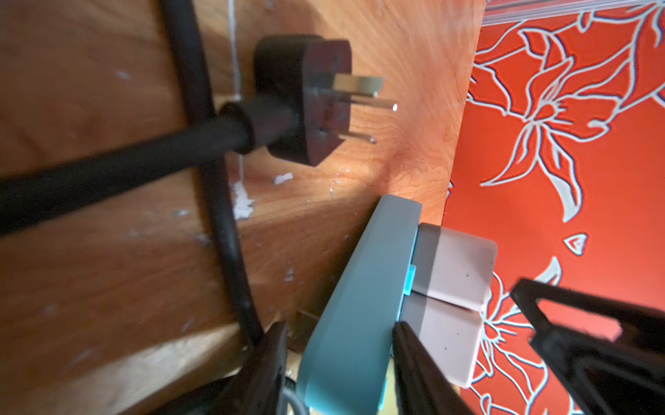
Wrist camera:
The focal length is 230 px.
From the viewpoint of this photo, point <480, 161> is 56.9 centimetres away.
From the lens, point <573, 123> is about 47.1 centimetres away.
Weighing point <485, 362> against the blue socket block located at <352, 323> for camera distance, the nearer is the blue socket block located at <352, 323>.
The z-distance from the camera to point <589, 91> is 45.5 centimetres.
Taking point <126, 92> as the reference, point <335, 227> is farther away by 8.3 centimetres.
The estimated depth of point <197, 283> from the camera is 6.8 centimetres.
